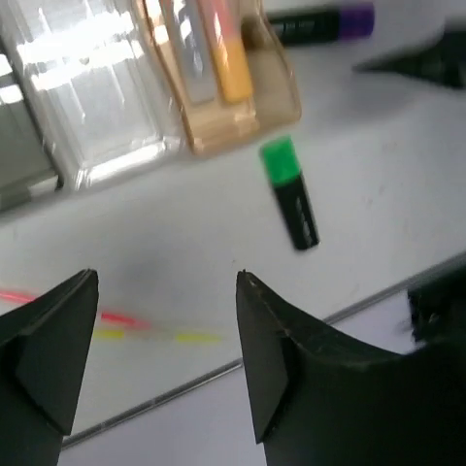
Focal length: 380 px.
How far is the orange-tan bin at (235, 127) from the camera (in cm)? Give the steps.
Physical size ≈ 9.1 cm
Opposite edges: (168, 81), (278, 41)
Size in pixels = √((278 − 168)² + (81 − 41)²) = 117 px
Depth = focal length × physical size ÷ size in pixels = 380 × 9.1 ÷ 117 = 29.6 cm
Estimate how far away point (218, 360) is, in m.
0.38
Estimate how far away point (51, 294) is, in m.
0.11
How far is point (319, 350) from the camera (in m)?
0.07
